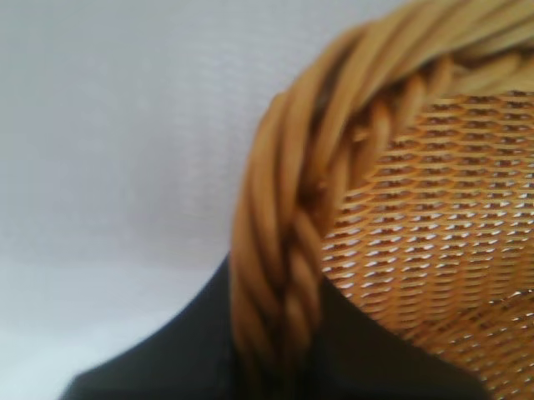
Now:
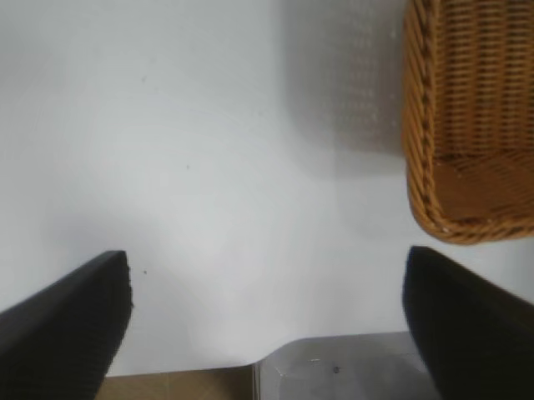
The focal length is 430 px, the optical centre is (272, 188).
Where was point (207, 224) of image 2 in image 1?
out of view
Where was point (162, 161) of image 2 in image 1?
out of view
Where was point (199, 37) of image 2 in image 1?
out of view
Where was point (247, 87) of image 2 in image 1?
out of view
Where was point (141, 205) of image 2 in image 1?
out of view
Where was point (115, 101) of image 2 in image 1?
out of view
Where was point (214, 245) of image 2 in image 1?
out of view
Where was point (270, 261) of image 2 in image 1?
out of view
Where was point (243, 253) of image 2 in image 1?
out of view
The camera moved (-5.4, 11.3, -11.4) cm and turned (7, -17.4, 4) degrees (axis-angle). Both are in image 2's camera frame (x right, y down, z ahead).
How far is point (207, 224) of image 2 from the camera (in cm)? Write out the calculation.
Match in image 1: out of view, so can't triangulate
Estimated depth ≈ 34.0 cm
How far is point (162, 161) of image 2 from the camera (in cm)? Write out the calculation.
Match in image 1: out of view, so can't triangulate
Estimated depth ≈ 32.3 cm
